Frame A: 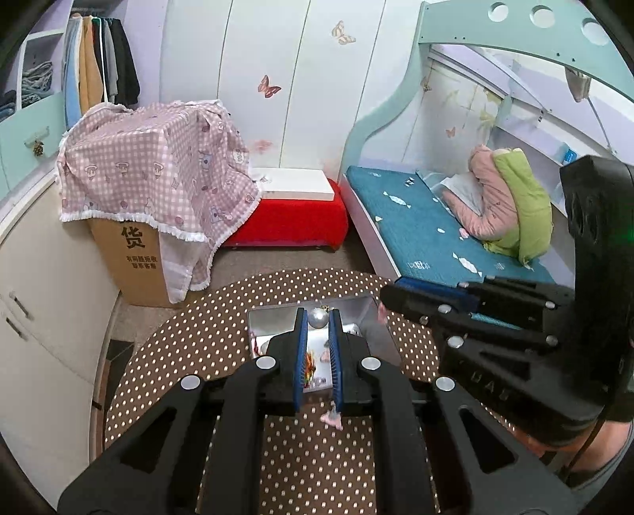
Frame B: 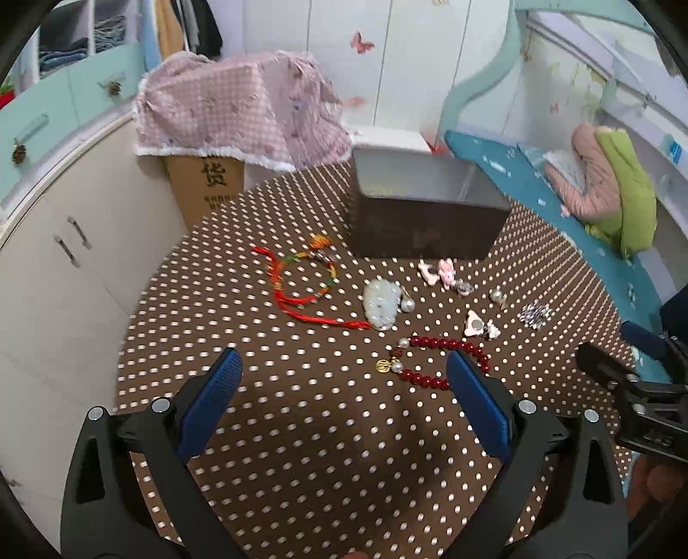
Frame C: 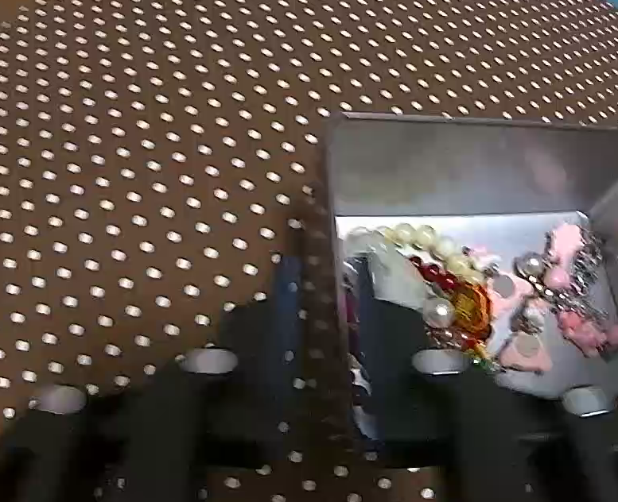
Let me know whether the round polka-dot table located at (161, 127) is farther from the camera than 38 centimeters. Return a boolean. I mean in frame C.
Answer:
false
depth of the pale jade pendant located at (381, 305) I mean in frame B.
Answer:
Estimated at 20.0 centimeters.
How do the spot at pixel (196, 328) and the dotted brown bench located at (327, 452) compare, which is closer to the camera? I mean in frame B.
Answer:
The dotted brown bench located at (327, 452) is nearer.
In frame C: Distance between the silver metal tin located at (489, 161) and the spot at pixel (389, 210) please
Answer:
Just about 4.4 centimeters.
